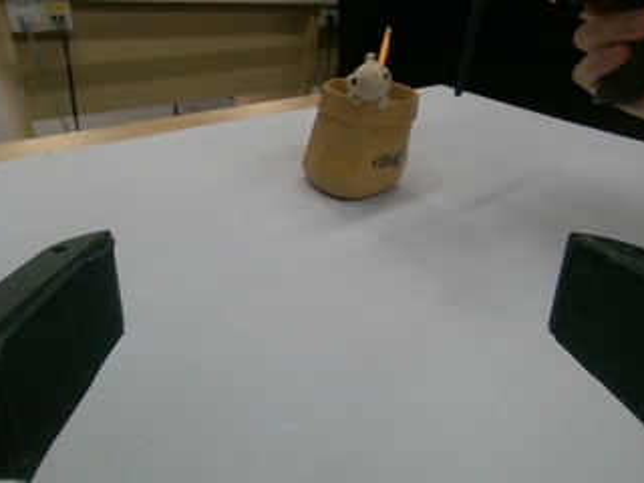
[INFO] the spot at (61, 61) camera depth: 1324 mm
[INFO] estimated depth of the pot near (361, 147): 323 mm
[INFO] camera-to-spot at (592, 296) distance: 88 mm
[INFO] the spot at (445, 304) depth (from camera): 254 mm
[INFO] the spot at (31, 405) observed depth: 61 mm
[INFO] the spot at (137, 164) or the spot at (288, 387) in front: the spot at (288, 387)
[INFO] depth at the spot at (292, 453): 166 mm
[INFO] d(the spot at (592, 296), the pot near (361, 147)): 249 mm
